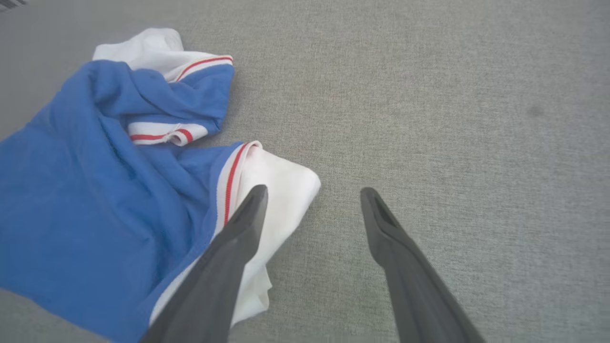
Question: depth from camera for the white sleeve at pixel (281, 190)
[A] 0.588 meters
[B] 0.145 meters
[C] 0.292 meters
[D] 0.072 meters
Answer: B

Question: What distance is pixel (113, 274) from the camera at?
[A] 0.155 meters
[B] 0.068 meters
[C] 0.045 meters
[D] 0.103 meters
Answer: A

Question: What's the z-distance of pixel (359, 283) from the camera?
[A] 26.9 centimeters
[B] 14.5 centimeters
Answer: B

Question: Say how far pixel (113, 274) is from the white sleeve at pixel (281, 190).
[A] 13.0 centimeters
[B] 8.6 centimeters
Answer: A

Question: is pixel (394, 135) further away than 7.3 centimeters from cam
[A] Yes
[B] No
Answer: A

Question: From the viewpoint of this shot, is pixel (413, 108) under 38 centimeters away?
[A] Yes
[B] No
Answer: A

